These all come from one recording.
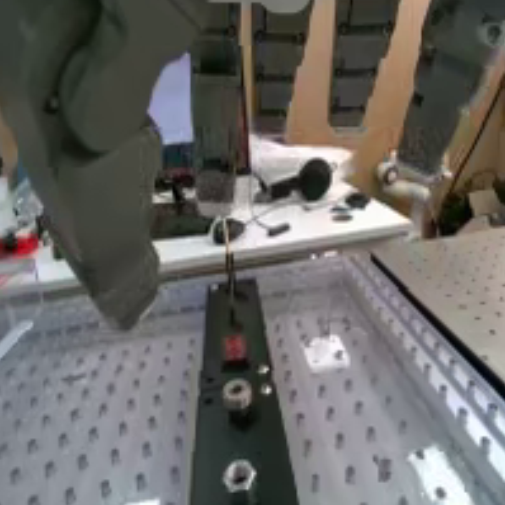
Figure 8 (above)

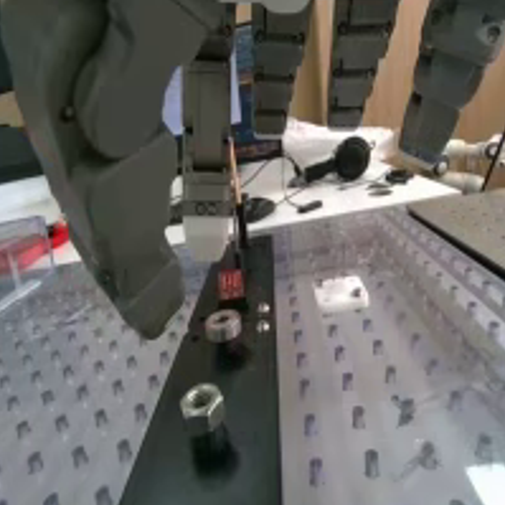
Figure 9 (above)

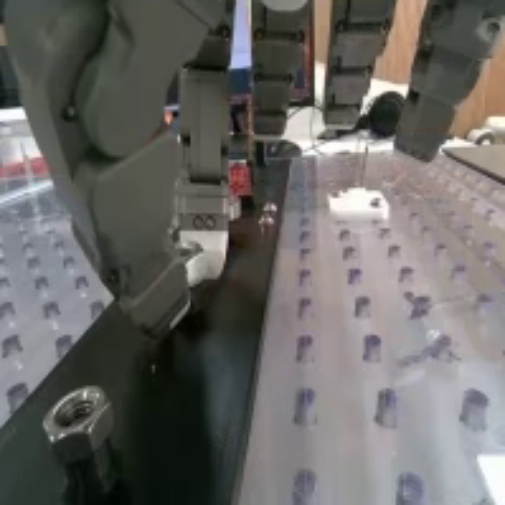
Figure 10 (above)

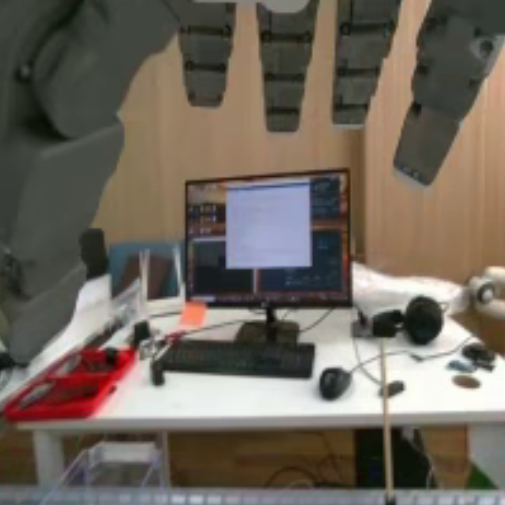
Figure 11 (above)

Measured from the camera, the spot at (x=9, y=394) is 893 mm away.
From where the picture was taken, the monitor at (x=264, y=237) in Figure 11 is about 1099 mm away.
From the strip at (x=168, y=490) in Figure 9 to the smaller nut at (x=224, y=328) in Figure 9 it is 85 mm.
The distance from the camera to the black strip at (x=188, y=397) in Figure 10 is 102 mm.
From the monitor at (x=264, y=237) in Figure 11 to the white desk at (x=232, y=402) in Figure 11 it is 429 mm.
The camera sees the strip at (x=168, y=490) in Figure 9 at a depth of 147 mm.
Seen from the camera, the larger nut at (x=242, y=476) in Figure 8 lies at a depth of 217 mm.
